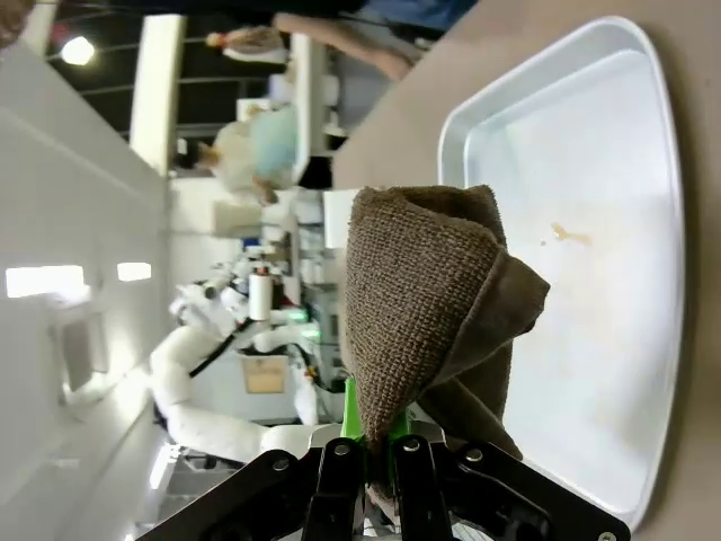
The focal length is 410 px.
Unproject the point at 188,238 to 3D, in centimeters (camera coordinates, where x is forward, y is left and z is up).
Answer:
(562.6, 250.8, 60.0)

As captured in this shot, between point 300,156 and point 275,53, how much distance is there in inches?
141.25

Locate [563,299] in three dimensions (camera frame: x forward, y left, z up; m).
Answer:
(0.300, -0.161, -0.016)

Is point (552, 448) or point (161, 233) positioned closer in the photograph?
point (552, 448)

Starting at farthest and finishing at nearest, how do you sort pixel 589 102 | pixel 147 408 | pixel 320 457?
pixel 147 408, pixel 589 102, pixel 320 457

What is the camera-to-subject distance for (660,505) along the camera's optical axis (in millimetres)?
187

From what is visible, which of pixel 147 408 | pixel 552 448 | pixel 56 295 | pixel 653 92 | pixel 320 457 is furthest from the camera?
pixel 147 408

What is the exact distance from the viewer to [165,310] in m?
5.288

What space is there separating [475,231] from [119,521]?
3898 millimetres

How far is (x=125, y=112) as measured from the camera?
4.781 meters

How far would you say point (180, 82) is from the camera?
5.318 m

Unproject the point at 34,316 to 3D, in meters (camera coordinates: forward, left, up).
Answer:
(1.997, 2.049, -0.229)

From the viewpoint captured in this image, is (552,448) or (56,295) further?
(56,295)

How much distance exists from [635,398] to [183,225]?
610.7 cm

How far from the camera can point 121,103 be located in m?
4.735

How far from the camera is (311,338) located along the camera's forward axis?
8.076ft

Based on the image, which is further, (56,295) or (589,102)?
(56,295)

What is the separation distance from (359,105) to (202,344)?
11.337 ft

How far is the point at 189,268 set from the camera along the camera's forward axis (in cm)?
566.2

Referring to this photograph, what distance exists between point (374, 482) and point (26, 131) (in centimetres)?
292.1

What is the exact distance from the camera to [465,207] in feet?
0.447

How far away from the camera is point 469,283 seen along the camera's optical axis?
0.100 m

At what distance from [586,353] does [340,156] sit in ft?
2.941
